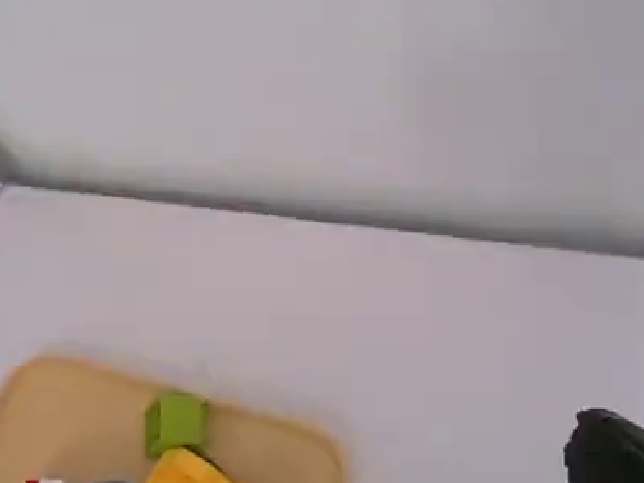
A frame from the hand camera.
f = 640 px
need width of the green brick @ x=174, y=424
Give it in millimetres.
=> Around 42mm, I'd say.
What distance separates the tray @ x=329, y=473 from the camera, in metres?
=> Roughly 0.389m.
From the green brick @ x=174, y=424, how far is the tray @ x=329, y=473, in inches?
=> It's about 4.1in.
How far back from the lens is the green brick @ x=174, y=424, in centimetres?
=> Approximately 41.6cm.
